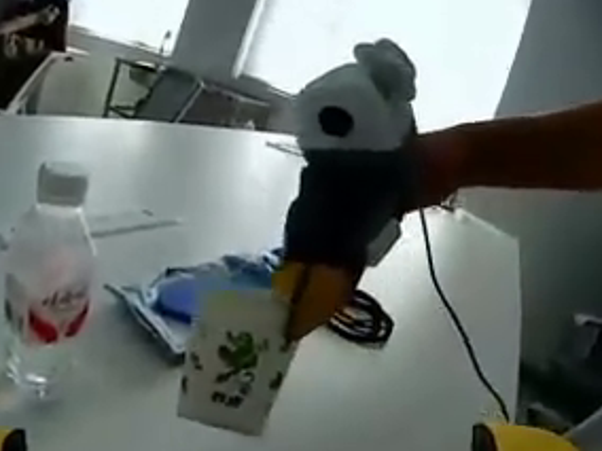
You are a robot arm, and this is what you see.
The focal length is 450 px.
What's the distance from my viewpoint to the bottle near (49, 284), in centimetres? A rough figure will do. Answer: The range from the camera to the bottle near (49, 284) is 25 centimetres.
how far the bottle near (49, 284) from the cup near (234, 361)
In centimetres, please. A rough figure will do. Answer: A straight line from the bottle near (49, 284) to the cup near (234, 361) would be 12 centimetres long.
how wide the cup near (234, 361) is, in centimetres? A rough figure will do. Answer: The cup near (234, 361) is roughly 6 centimetres across.
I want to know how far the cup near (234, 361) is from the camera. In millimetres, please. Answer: The cup near (234, 361) has a depth from the camera of 243 millimetres.
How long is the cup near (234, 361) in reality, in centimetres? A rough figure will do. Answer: The longest side of the cup near (234, 361) is approximately 9 centimetres.
